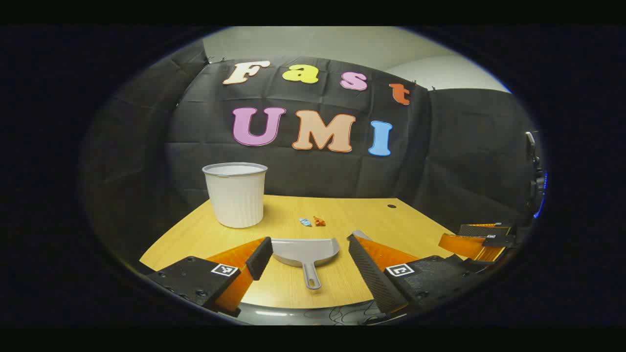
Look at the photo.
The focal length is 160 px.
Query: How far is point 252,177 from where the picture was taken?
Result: Approximately 0.382 meters.
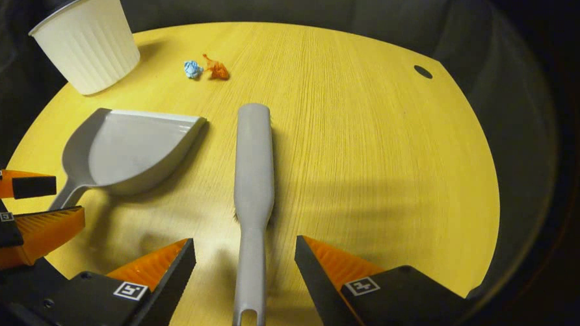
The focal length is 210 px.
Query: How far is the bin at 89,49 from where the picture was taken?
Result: Approximately 0.196 meters.
